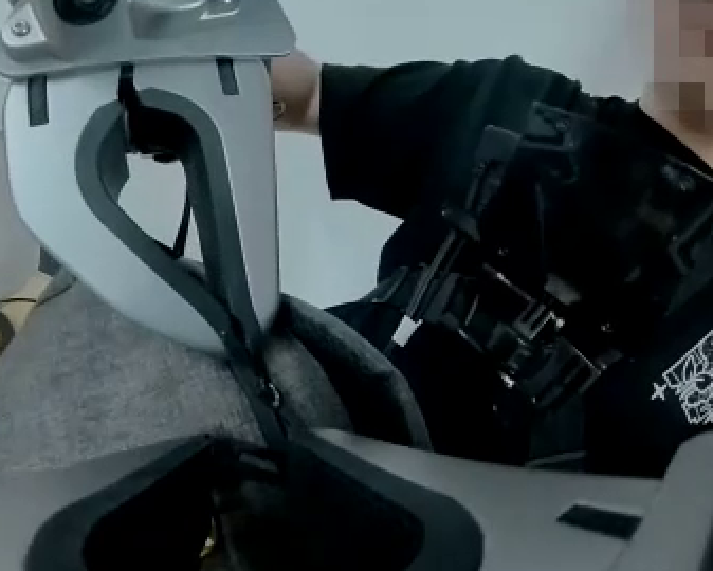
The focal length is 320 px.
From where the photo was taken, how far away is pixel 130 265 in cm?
8.9

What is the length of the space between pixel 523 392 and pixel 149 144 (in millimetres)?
244

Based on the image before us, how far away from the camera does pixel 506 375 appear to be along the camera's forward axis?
0.655ft

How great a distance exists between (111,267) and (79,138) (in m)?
0.049

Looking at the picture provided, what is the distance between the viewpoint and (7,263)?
0.164 meters

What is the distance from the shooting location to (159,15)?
0.258 ft

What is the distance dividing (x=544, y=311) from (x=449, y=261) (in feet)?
0.240

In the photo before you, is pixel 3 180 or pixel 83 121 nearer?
pixel 83 121

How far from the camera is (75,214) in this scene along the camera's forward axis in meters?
0.077

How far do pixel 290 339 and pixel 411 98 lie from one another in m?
0.269

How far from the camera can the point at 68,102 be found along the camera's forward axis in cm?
7.1

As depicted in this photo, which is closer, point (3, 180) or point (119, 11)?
point (119, 11)

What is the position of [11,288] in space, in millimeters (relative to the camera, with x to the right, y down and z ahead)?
(-299, 7, 176)

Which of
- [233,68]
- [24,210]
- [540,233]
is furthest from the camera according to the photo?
[540,233]

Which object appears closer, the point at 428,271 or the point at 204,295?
the point at 204,295

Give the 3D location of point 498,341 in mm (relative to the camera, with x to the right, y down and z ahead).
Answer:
(88, 34, 202)

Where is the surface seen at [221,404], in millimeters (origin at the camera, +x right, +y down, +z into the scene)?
(-41, 39, 92)

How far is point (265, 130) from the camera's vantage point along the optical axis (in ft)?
0.374

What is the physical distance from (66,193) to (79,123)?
1.04 inches

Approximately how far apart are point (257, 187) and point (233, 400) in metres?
0.078

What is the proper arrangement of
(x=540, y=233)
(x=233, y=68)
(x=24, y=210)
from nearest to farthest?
(x=24, y=210)
(x=233, y=68)
(x=540, y=233)

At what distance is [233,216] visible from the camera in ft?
0.356

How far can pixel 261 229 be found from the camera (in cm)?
11.5
